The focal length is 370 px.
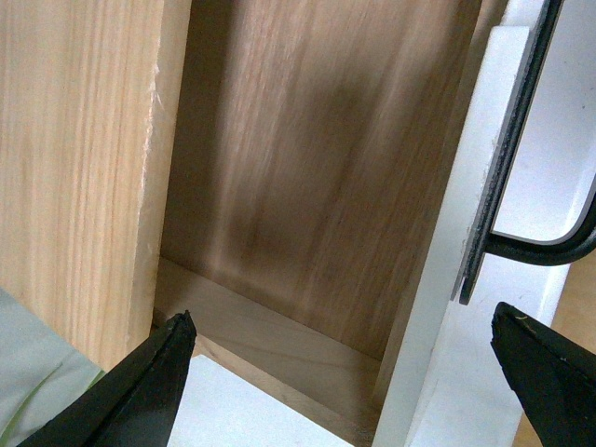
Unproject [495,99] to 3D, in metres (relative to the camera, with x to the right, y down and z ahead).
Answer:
(0.049, -0.032, 0.091)

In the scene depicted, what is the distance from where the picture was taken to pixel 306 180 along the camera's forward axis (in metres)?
0.20

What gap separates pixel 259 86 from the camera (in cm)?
21.1

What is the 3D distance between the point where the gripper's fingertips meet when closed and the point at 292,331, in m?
0.10

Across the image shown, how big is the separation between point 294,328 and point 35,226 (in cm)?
14.7

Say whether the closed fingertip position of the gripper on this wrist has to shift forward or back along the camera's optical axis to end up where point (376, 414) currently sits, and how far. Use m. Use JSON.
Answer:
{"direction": "forward", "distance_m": 0.041}

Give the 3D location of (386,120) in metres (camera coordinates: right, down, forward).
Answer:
(0.042, -0.051, 0.176)

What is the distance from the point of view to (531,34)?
9.5cm

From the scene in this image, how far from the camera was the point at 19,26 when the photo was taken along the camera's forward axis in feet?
0.61

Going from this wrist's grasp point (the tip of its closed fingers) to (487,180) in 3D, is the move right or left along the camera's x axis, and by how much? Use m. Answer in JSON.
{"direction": "right", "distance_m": 0.041}

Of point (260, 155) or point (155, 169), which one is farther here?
point (260, 155)

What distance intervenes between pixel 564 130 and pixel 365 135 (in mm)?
151

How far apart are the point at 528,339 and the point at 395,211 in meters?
0.10

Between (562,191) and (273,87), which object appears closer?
(273,87)

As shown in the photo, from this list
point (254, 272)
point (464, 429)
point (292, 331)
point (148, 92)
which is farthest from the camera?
point (464, 429)

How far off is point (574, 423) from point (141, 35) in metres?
0.17

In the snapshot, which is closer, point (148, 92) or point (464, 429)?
point (148, 92)

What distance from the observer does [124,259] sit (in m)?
0.15

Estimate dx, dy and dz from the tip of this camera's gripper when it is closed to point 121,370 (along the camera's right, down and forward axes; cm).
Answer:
(-4.5, 0.8, -2.6)

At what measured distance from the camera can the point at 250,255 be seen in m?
0.23

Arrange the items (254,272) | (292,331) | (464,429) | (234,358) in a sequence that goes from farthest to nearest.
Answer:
(464,429) → (254,272) → (292,331) → (234,358)

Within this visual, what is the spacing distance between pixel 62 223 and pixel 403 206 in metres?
0.16

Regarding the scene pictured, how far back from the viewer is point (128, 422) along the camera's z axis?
0.228 feet

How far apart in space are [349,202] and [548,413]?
4.91 inches

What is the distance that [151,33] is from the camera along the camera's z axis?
133 mm

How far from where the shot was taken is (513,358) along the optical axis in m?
0.09

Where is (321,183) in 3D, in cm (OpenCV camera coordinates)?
(1.3, -2.4, 19.7)
